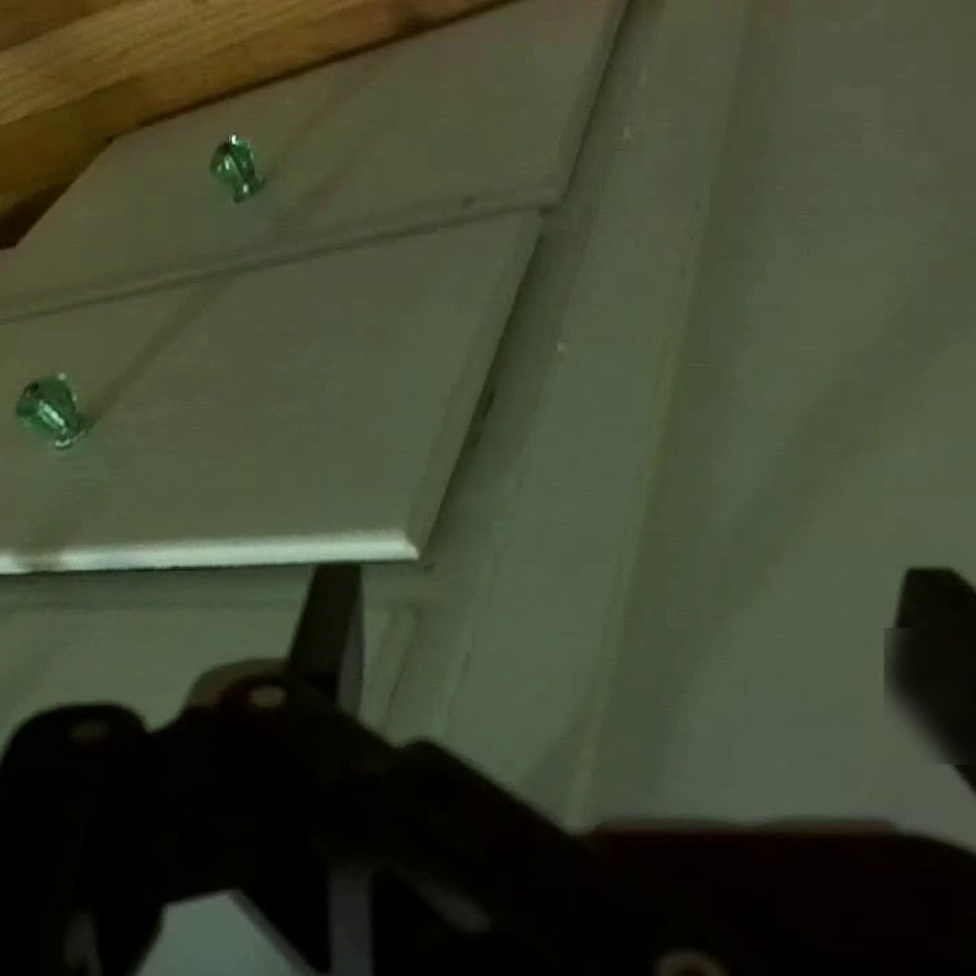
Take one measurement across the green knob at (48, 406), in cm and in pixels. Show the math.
True span ≈ 3.5 cm
Edge pixels: (33, 381), (71, 445)
Apparent span = √((71 − 33)² + (445 − 381)²) = 74 px
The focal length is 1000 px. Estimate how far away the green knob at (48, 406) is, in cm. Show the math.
Depth = focal length × true span ÷ apparent span = 1000 × 3.5 ÷ 74 = 47.3 cm
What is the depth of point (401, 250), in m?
0.486
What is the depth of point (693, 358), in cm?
35.6
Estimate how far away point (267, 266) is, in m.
0.539
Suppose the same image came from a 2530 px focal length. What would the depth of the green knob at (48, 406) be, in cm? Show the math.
Depth = focal length × true span ÷ apparent span = 2530 × 3.5 ÷ 74 = 119.7 cm
